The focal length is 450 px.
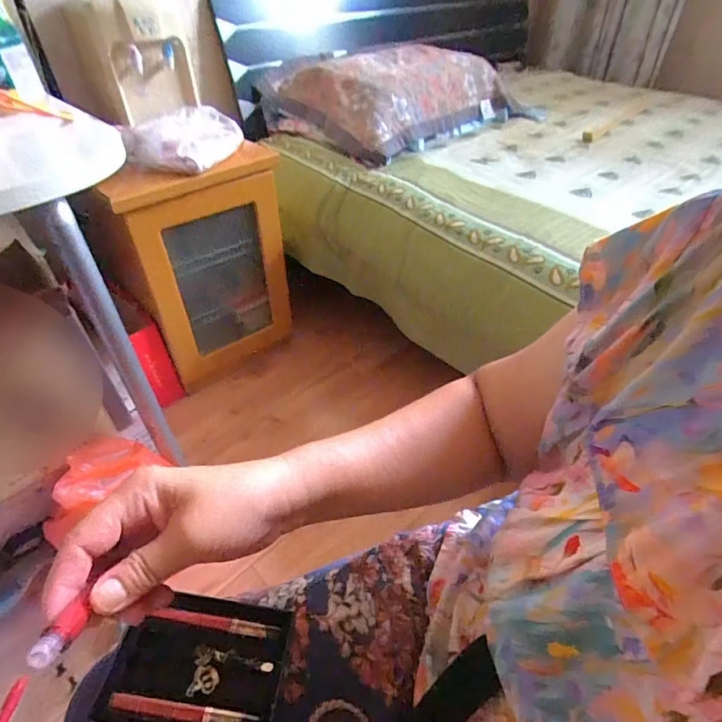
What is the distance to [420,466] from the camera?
1.140 feet

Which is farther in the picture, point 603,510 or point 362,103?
point 362,103

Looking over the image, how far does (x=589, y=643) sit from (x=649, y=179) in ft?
3.894

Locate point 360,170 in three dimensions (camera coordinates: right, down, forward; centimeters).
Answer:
(-0.2, -48.2, 114.6)

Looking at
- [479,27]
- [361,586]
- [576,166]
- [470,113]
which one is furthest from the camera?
[479,27]

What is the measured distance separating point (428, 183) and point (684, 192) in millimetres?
572

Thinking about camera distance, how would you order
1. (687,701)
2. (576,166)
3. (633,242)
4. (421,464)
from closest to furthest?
(687,701)
(633,242)
(421,464)
(576,166)

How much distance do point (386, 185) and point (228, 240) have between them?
0.401m

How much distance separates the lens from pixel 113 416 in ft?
2.861

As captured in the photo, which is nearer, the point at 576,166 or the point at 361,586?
the point at 361,586

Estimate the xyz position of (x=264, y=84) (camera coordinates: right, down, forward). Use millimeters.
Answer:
(-279, -804, 1319)

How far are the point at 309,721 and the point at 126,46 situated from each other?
1.229 meters

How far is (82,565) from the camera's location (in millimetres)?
231

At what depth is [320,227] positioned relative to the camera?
1.165m

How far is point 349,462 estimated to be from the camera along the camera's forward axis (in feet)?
1.032

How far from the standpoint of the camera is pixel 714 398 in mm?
201

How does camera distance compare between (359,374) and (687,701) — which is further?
(359,374)

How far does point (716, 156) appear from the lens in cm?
117.9

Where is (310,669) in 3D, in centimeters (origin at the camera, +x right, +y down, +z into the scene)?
(-3.9, 23.8, 35.0)

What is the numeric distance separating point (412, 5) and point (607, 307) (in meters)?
1.564

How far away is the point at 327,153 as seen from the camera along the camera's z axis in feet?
4.008

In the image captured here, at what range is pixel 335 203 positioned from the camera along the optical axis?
1160 mm

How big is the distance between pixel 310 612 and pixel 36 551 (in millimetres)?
807
